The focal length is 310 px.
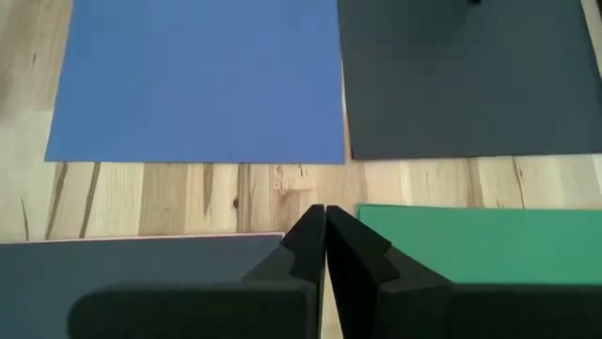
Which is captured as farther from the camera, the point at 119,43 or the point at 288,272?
the point at 119,43

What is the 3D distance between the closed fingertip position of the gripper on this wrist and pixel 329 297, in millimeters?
205

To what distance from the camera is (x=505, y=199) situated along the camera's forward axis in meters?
0.316

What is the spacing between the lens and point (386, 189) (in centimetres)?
31.2

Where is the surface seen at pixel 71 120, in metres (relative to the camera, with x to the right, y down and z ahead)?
(-0.236, -0.051, 0.312)

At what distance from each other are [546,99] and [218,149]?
37.2cm

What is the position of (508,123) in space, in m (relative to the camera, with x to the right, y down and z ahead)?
(0.232, -0.051, 0.335)

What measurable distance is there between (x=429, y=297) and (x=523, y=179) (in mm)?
358

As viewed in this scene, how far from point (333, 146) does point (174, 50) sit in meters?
0.206

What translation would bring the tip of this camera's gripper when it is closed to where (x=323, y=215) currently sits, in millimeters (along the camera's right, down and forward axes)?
(-3, -5, -16)

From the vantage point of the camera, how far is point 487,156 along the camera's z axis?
325 mm

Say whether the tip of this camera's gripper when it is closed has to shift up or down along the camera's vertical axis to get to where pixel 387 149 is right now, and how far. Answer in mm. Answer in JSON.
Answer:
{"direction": "up", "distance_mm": 40}

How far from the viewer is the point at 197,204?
11.81 inches

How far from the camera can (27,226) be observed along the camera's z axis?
0.942 feet

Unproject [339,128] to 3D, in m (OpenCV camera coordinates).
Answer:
(0.042, -0.044, 0.324)

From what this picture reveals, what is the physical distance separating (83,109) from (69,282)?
171 millimetres

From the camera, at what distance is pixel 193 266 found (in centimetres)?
28.6

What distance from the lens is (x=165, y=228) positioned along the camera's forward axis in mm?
294

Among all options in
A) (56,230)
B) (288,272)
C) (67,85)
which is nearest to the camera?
(288,272)

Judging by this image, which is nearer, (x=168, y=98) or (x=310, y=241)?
(x=310, y=241)

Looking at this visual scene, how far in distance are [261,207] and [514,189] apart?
0.265 meters

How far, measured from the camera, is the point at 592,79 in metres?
0.352

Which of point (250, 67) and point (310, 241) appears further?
point (250, 67)

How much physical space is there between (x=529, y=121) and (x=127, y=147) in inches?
17.10

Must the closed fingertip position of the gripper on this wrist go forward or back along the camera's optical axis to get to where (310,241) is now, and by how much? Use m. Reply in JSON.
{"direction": "back", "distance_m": 0.035}

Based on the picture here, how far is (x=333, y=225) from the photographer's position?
3.44 inches

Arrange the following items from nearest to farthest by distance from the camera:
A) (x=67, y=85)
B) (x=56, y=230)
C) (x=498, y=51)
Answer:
(x=56, y=230), (x=67, y=85), (x=498, y=51)
